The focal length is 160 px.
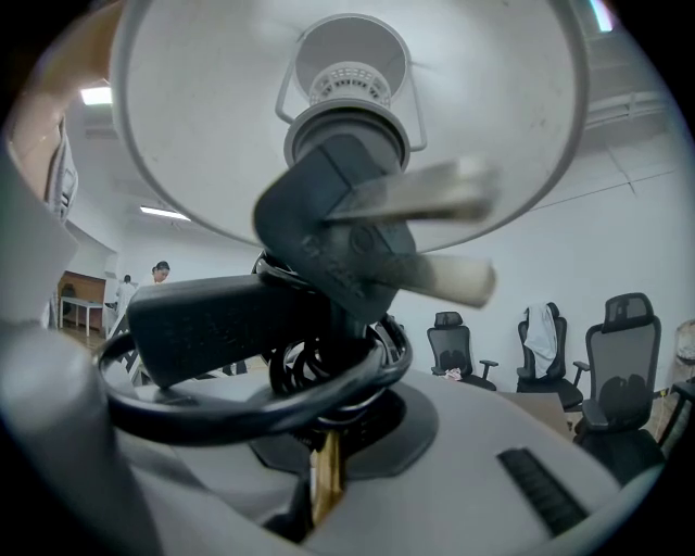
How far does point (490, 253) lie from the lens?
5.056 ft

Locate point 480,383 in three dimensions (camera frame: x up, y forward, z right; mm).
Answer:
(-1024, 1149, 1260)

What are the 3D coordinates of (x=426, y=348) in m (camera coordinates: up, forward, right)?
(-0.974, 2.020, 1.060)

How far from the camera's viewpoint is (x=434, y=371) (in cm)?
130.2

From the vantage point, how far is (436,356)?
5.166 feet

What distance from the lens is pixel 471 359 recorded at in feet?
4.970

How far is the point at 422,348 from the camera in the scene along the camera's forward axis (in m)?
2.060

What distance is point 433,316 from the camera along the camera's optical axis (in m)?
2.028

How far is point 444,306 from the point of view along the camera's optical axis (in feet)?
6.329

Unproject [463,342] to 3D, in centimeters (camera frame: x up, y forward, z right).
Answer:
(-75.6, 158.8, 131.3)

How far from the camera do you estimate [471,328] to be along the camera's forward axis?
1609mm

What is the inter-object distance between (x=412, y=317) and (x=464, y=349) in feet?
2.840

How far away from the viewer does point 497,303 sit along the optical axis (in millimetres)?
1412
